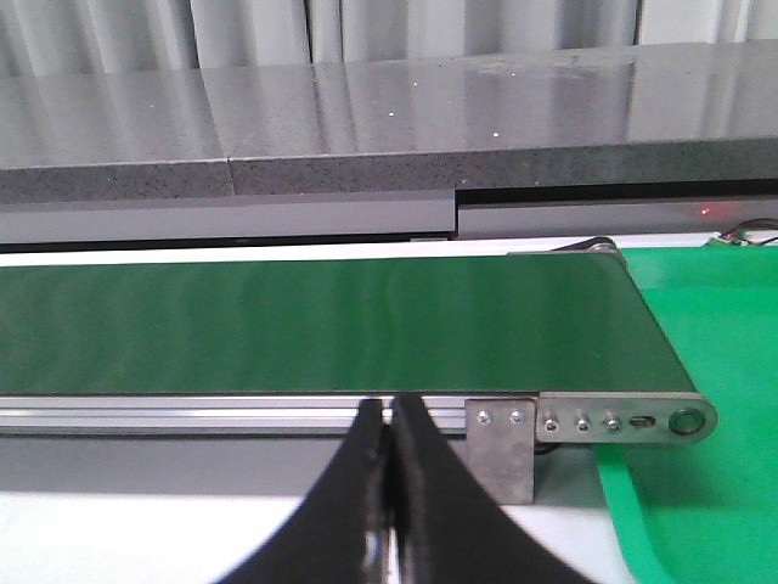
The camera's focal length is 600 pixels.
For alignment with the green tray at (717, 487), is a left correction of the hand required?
nope
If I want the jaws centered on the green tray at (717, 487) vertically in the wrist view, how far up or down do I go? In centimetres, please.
Offset is 14.2 cm down.
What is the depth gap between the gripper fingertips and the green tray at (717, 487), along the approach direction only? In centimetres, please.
16.0 cm ahead.
